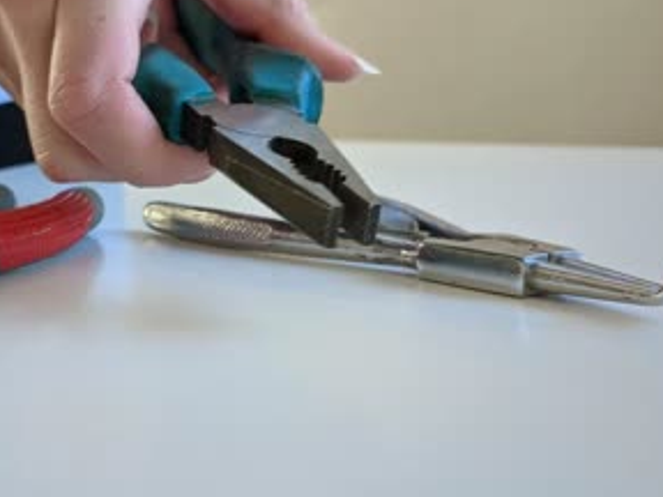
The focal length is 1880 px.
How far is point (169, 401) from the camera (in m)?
0.489
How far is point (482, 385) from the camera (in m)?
0.497
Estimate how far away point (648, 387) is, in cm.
49.4
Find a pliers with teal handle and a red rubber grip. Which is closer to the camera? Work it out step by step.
Pliers with teal handle: pixel (258, 125), depth ≈ 54.6 cm
Red rubber grip: pixel (42, 226), depth ≈ 60.6 cm
Comparison: 54.6 < 60.6
Answer: pliers with teal handle
